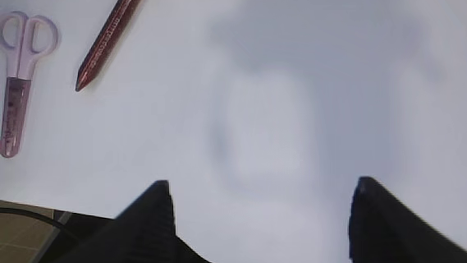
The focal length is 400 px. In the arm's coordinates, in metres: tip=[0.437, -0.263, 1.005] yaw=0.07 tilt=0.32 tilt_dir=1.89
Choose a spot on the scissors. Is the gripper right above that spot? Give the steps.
Scissors: pixel (22, 57)
Spot straight below the gripper: (277, 106)
Offset right in the picture ≈ -0.215 m
Offset up in the picture ≈ 0.041 m
Picture right, in the arm's axes = (cos(yaw), sin(yaw)) = (cos(0.07), sin(0.07)) = (0.998, 0.070)
Picture up, in the arm's axes = (-sin(yaw), cos(yaw)) = (-0.070, 0.998)
Move = offset right · picture right + offset up · picture up = -0.215 · (0.998, 0.070) + 0.041 · (-0.070, 0.998) = (-0.217, 0.026) m
New position = tip + move = (0.437, -0.263) + (-0.217, 0.026) = (0.220, -0.237) m
Distance to move = √((-0.217)² + 0.026²) = 0.219 m
Lined up (within 0.02 m)? 0.219 ≥ 0.02, so no
